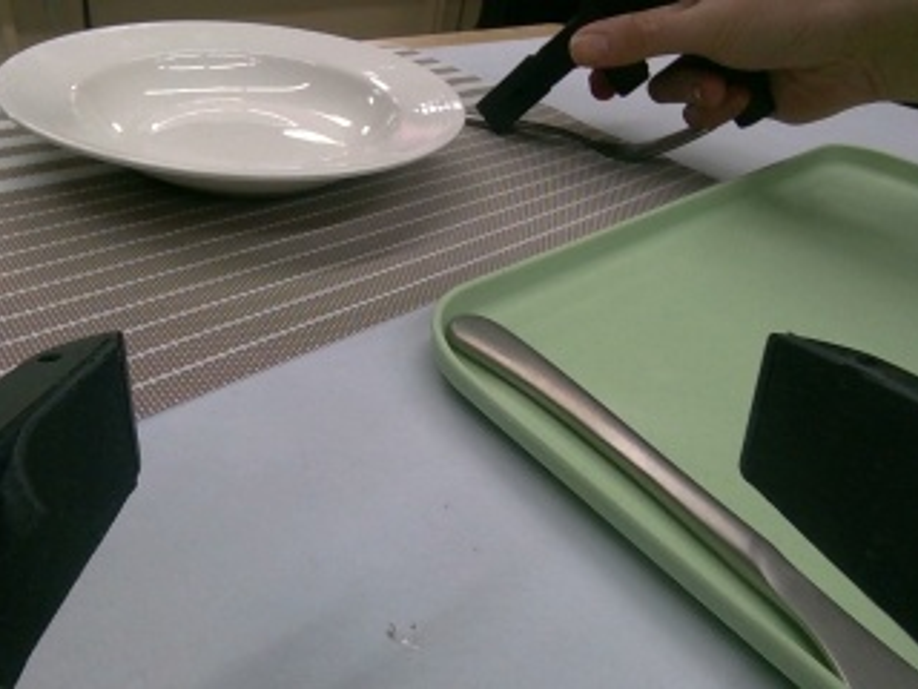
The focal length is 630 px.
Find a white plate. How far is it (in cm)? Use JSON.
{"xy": [245, 107], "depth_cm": 34.1}
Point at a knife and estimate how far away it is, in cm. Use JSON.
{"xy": [864, 661], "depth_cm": 12.9}
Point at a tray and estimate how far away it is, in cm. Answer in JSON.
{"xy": [821, 251], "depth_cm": 29.5}
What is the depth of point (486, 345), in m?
0.20
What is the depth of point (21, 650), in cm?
6.4
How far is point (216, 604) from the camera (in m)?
0.14
